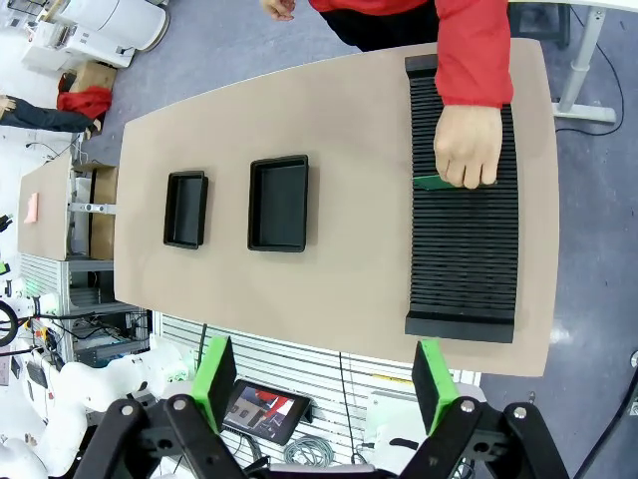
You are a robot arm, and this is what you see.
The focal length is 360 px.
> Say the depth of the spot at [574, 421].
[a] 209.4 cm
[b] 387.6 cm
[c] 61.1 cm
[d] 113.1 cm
[d] 113.1 cm
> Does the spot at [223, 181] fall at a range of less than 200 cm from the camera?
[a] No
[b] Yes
[b] Yes
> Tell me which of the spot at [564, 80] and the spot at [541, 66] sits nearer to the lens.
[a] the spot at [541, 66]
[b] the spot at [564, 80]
[a] the spot at [541, 66]
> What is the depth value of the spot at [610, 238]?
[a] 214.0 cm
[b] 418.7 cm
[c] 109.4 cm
[c] 109.4 cm
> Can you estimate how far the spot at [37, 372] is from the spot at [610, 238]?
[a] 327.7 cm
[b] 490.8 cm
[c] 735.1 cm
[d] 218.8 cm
[a] 327.7 cm
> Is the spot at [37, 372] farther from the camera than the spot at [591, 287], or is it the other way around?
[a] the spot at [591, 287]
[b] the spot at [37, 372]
[b] the spot at [37, 372]
